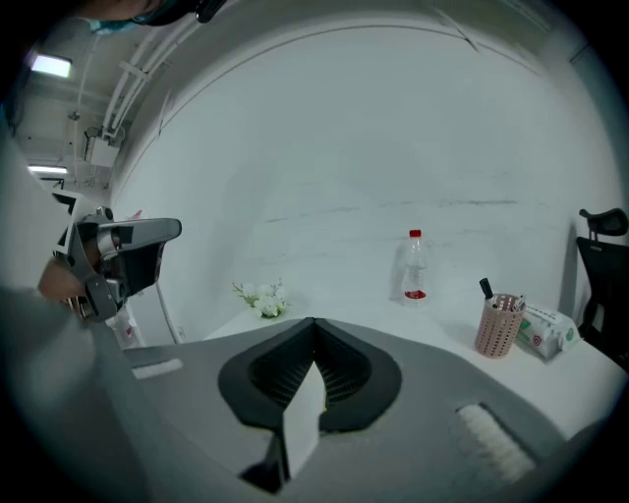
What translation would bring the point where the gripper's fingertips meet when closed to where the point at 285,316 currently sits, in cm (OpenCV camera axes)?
(-8.5, 16.0, 32.7)

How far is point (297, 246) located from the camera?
1.707ft

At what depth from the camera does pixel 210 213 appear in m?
0.62

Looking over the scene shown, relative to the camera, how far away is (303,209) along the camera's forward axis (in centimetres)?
50.0

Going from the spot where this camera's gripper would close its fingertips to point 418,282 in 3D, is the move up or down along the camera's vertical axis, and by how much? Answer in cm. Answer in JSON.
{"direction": "down", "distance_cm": 4.2}

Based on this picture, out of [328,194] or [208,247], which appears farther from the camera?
[208,247]

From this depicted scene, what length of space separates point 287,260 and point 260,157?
1.388ft

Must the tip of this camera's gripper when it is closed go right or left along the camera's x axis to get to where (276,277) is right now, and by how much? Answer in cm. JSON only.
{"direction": "left", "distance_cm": 14.1}

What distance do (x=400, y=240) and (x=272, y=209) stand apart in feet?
1.48

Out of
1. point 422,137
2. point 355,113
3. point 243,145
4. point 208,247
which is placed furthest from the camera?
point 208,247

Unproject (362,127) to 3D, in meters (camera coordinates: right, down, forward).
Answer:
(0.160, -0.411, 0.409)

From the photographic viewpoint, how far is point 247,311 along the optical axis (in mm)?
471

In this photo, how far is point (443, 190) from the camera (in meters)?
0.37

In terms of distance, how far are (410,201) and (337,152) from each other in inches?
11.19

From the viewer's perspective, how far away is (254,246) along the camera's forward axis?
1.874 feet

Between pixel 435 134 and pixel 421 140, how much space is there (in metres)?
0.07

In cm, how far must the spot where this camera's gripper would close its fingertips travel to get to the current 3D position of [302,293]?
44.2

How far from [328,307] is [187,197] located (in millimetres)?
918

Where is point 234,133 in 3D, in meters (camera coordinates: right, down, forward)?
(-0.374, -0.535, 0.537)

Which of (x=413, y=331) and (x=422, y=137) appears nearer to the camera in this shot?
(x=413, y=331)

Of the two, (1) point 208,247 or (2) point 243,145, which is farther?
(1) point 208,247

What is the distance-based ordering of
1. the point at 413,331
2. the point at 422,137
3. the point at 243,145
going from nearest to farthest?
the point at 413,331, the point at 422,137, the point at 243,145

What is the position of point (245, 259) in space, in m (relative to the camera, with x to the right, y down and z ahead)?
(-0.294, 0.049, 0.591)

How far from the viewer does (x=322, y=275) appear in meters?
0.51

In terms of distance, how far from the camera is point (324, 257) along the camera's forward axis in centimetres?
49.7

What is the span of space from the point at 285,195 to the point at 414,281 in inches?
19.63

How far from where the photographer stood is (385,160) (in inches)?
16.03
